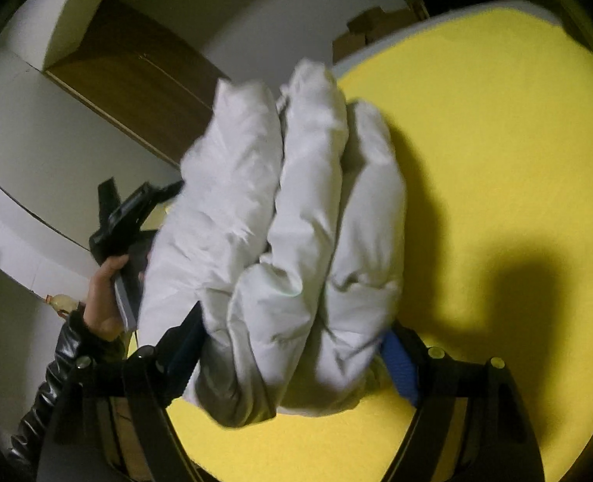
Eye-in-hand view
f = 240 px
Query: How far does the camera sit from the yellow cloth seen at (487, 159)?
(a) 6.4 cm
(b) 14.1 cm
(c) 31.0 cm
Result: (b)
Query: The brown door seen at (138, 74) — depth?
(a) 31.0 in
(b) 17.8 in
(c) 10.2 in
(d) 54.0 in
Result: (a)
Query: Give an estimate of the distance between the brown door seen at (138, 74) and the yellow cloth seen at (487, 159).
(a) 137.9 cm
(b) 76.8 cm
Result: (a)
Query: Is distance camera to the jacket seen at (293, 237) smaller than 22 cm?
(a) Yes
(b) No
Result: (a)
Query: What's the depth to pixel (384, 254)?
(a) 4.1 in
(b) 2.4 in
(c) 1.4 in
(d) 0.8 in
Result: (a)
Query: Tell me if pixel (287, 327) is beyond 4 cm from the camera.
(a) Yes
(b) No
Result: (a)
